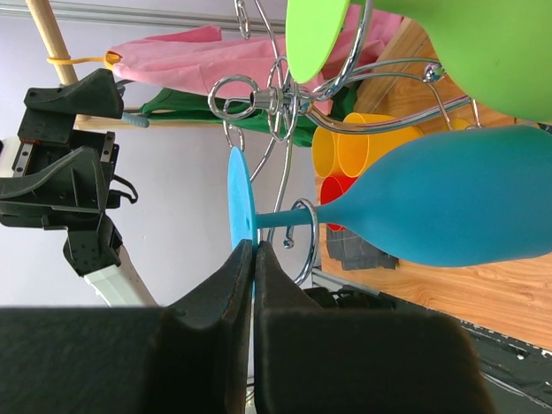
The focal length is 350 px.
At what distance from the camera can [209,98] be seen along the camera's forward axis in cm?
21.5

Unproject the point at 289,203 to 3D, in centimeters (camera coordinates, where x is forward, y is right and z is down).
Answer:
(102.8, 4.0, -1.2)

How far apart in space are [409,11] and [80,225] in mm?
440

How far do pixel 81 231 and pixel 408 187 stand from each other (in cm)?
43.0

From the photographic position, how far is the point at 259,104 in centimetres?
22.4

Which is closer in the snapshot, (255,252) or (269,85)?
(255,252)

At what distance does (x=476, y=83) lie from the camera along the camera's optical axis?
6.27 inches

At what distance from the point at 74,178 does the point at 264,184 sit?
27.67 inches

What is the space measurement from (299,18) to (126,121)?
1.364 ft

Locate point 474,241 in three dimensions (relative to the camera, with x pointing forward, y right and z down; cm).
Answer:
(15.1, 8.7, 1.5)

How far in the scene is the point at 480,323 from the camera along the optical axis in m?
0.474

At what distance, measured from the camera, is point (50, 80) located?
849 millimetres

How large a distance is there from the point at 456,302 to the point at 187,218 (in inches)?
26.58

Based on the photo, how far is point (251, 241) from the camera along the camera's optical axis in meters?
0.138

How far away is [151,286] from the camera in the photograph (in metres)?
0.905

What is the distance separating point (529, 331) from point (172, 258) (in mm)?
774

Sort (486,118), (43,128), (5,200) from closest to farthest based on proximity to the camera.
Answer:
(5,200), (43,128), (486,118)

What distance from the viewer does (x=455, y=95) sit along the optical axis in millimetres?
490

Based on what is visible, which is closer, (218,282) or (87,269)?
(218,282)

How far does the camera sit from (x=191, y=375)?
0.045 meters

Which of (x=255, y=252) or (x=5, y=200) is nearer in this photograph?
(x=255, y=252)

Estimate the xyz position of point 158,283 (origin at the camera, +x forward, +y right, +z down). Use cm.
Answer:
(91.0, -31.2, 20.4)

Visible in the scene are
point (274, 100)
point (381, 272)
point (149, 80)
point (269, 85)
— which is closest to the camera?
point (274, 100)
